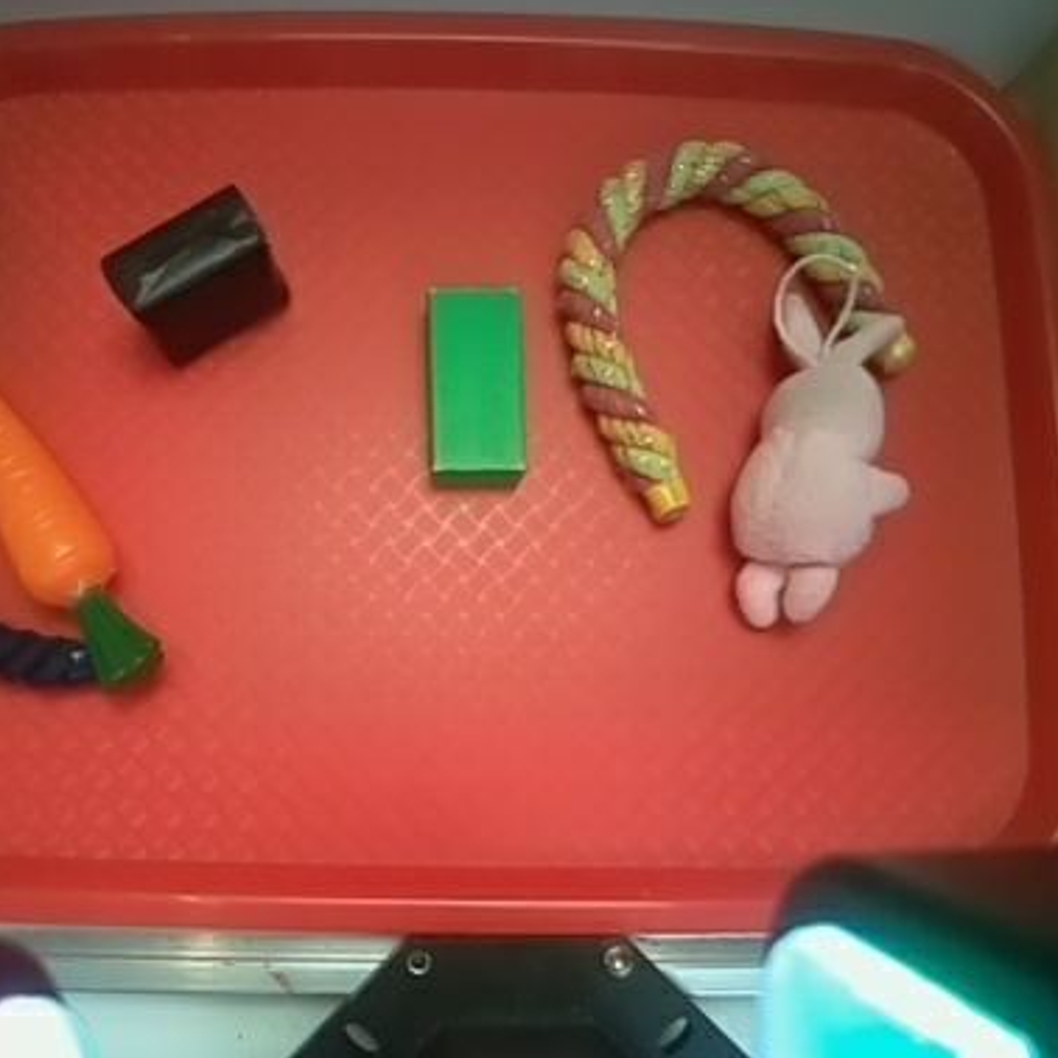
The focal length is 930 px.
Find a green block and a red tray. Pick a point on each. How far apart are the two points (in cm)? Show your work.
Green block: pixel (477, 387), depth: about 28.1 cm
Red tray: pixel (429, 799), depth: about 28.7 cm
Gap across the image: about 12.7 cm
Depth gap = 28.7 - 28.1 = 0.6 cm
Distance = sqrt(gap across the image^2 + depth gap^2) = sqrt(12.7^2 + 0.6^2) = 12.7 cm
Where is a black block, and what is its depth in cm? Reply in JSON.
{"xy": [197, 275], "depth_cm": 26.1}
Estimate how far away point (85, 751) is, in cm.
28.8
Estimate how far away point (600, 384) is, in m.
0.287
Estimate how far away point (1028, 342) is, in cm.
29.5
